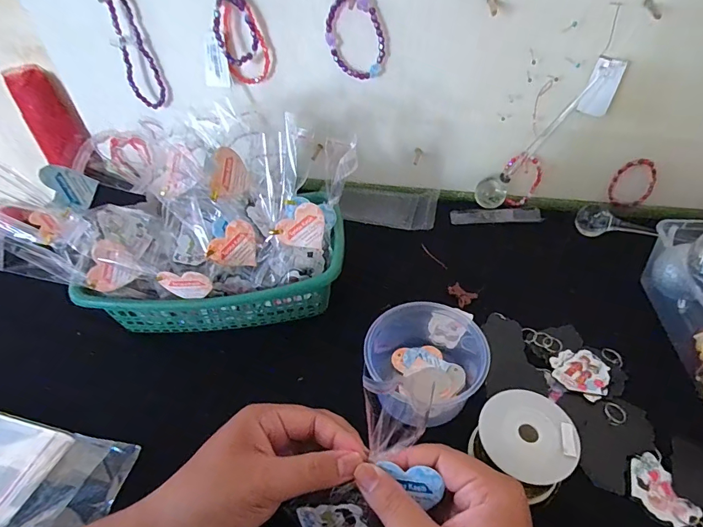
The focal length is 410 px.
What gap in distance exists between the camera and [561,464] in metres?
0.258

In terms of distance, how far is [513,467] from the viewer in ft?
0.846

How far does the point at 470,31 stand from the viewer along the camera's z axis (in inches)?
17.57

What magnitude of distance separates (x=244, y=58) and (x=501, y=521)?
1.667ft

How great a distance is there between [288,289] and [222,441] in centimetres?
15.2

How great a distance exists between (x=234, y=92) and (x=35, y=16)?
0.243 meters

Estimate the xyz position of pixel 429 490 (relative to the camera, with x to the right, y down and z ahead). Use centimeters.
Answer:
(4.7, 13.7, 23.6)

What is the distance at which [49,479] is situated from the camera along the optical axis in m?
0.312

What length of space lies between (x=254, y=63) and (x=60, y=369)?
470mm

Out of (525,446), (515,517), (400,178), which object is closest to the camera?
(515,517)

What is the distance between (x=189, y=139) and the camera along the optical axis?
1.321 feet

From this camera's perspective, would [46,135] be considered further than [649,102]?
Yes

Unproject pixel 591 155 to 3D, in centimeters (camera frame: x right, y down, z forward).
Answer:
(29.2, -12.9, 49.9)

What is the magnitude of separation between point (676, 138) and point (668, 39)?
0.111m

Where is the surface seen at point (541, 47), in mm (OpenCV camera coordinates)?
(198, -222, 439)

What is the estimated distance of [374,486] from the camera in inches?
9.26

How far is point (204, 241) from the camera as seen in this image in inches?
14.62

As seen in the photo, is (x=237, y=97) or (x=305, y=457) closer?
(x=305, y=457)

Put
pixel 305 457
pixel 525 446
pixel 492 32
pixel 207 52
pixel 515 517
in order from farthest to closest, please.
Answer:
pixel 207 52 > pixel 492 32 > pixel 525 446 > pixel 305 457 > pixel 515 517

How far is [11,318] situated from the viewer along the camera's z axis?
51.2 centimetres

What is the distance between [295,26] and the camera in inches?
19.08

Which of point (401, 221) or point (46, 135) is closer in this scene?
point (401, 221)

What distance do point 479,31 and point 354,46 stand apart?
13.2 cm
